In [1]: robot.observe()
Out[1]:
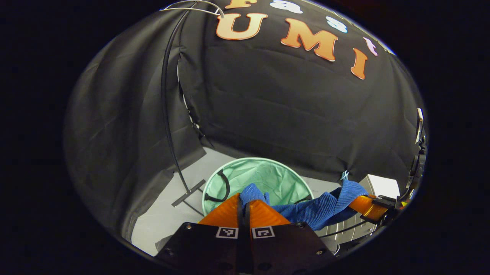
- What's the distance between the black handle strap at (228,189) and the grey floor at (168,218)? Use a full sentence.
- The distance separating the black handle strap at (228,189) and the grey floor at (168,218) is roughly 25.0 inches.
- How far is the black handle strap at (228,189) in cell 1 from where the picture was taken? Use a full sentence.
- Relative to the camera, the black handle strap at (228,189) in cell 1 sits at a depth of 17.4 inches.
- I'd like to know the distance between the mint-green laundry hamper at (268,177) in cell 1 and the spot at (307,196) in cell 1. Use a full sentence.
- The straight-line distance between the mint-green laundry hamper at (268,177) in cell 1 and the spot at (307,196) in cell 1 is 8.4 inches.
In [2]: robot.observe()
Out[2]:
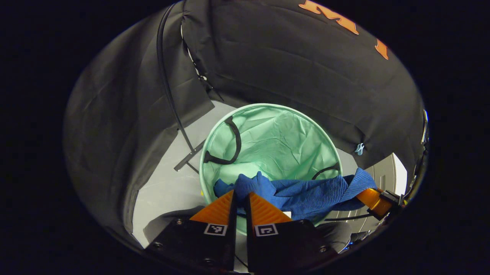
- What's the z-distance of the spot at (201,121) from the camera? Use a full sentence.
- The depth of the spot at (201,121) is 32.7 inches.
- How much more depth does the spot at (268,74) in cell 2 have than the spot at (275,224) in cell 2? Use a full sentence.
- The difference in camera distance, the spot at (268,74) in cell 2 minus the spot at (275,224) in cell 2, is 21.8 inches.
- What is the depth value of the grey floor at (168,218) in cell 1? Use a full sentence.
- The camera sees the grey floor at (168,218) in cell 1 at a depth of 22.1 inches.
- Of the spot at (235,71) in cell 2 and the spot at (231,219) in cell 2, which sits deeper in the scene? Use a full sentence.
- Of the spot at (235,71) in cell 2 and the spot at (231,219) in cell 2, the one farther from the camera is the spot at (235,71) in cell 2.
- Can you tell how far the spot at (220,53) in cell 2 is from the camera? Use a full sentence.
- The range from the camera to the spot at (220,53) in cell 2 is 22.2 inches.
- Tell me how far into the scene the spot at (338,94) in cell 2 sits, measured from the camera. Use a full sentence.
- From where the picture was taken, the spot at (338,94) in cell 2 is about 22.3 inches away.
